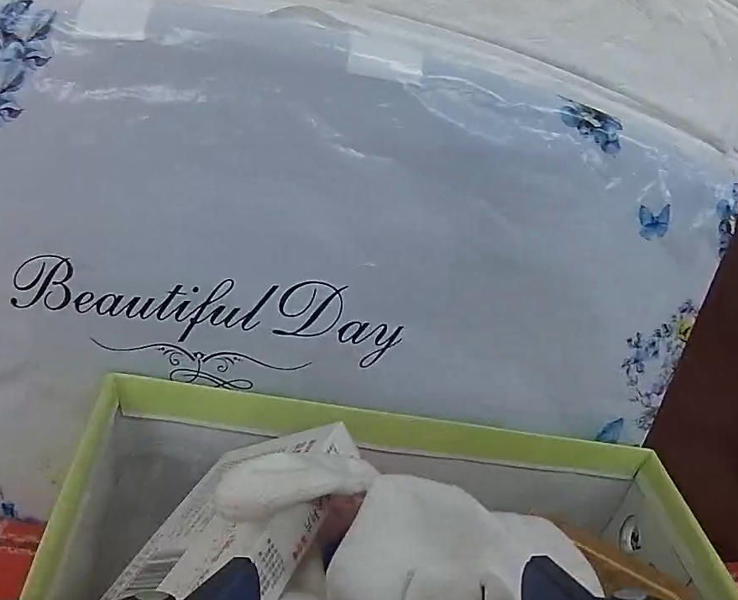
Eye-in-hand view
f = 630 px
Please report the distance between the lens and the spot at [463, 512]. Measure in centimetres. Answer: About 18.4 cm.
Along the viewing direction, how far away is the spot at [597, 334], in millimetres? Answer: The depth is 291 mm.
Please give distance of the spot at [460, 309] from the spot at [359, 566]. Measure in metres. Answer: Around 0.135 m, point to point.
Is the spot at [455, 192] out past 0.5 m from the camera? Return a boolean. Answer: False
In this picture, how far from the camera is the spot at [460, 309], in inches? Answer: About 10.9 in from the camera.
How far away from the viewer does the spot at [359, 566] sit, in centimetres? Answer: 17.1 cm or so.
